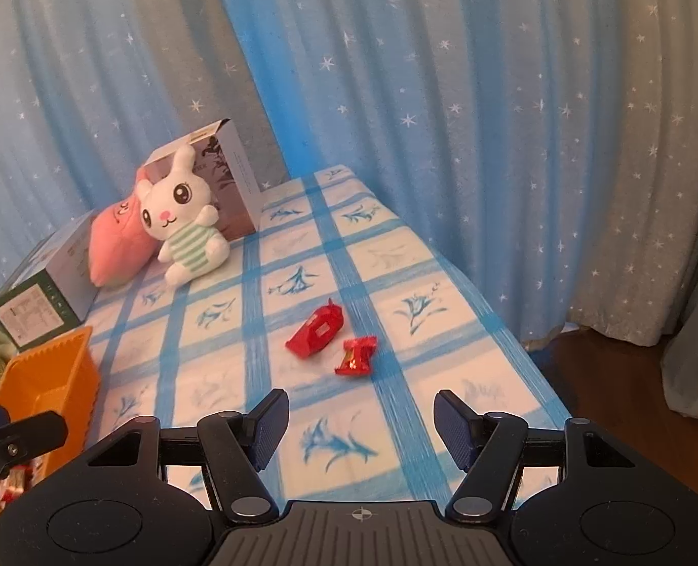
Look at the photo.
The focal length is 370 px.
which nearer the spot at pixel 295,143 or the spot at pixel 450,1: The spot at pixel 450,1
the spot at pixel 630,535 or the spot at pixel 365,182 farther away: The spot at pixel 365,182
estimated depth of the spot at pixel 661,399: 86.7 cm
